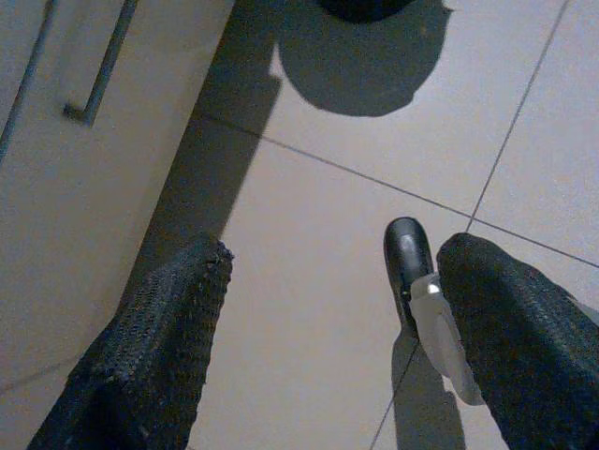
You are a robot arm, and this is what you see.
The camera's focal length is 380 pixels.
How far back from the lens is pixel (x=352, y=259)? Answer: approx. 25.0 inches
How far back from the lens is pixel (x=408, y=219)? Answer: approx. 24.1 inches
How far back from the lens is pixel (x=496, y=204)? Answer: approx. 23.4 inches
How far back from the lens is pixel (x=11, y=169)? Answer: approx. 12.0 inches
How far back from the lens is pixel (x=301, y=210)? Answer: approx. 25.7 inches
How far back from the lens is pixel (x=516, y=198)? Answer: approx. 23.2 inches
